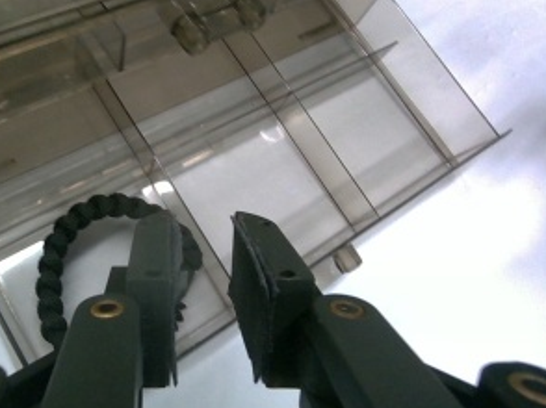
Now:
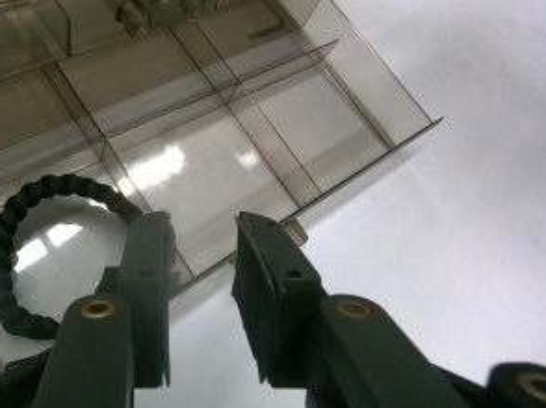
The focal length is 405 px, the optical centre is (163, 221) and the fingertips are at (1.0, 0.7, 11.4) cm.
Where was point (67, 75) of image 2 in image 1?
[112, 82]
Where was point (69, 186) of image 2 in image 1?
[120, 208]
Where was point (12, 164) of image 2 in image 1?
[58, 179]
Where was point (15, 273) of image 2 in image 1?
[65, 296]
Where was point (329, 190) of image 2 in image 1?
[382, 205]
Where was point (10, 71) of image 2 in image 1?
[58, 91]
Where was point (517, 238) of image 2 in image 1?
out of view
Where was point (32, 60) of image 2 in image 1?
[82, 78]
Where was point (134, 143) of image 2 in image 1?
[181, 155]
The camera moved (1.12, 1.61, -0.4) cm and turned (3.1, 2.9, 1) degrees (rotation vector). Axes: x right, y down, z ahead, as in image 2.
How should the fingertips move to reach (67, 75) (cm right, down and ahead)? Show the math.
Match in image 1: (112, 82)
Lens distortion: small
Without the rotation = (112, 82) rotated by (-3.1, -2.9, -1) degrees = (90, 106)
Disparity in y = 106 - 75 = 31 px
Pixels from centre = 106 - 221 = -115 px
Depth = (focal length · move down - pixels from centre · move ahead) / disparity = (405 · 1.61 - (-115) · (-0.4)) / 31 = (652.05 - 46) / 31 = 606.05 / 31 = 19.5 cm
Right of the camera = (x - centre x) · depth / focal length = (67 - 163) · 19.5 / 405 = -4.6 cm
Down from the camera = (y - centre y) · depth / focal length = (75 - 221) · 19.5 / 405 = -7.0 cm
Offset = (right, down, depth) - fingertips = (-4.6, -7.0, 19.5) - (1.0, 0.7, 11.4) = (-5.6, -7.7, 8.1) cm
Between the fingers? no
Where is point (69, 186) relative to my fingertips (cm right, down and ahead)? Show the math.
Match in image 1: (120, 208)
Lens distortion: small
Without the rotation = (120, 208) rotated by (-3.1, -2.9, -1) degrees = (99, 231)
Disparity in y = 231 - 186 = 45 px
Pixels from centre = 231 - 221 = 10 px
Depth = (focal length · move down - pixels from centre · move ahead) / disparity = (405 · 1.61 - 10 · (-0.4)) / 45 = (652.05 - (-4)) / 45 = 656.05 / 45 = 14.6 cm
Right of the camera = (x - centre x) · depth / focal length = (69 - 163) · 14.6 / 405 = -3.4 cm
Down from the camera = (y - centre y) · depth / focal length = (186 - 221) · 14.6 / 405 = -1.3 cm
Offset = (right, down, depth) - fingertips = (-3.4, -1.3, 14.6) - (1.0, 0.7, 11.4) = (-4.4, -2.0, 3.2) cm
Between the fingers? no
